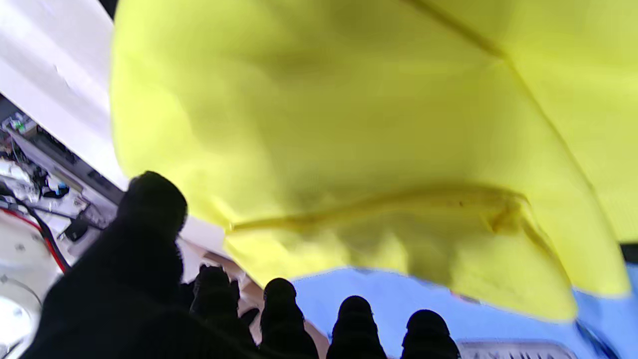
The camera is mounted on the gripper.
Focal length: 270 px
- From where this photo was taken, how far away is the surface at (342, 152)?
- About 0.132 m
- So is the surface at (265, 138) further from the camera than 0.2 m, would you say? Reply YES or NO.
- NO
- How far is the surface at (399, 182) from where the picture was taken?
- About 0.124 m
- Measure how far the surface at (342, 152) and the surface at (399, 182) are from each other.
- About 0.030 m
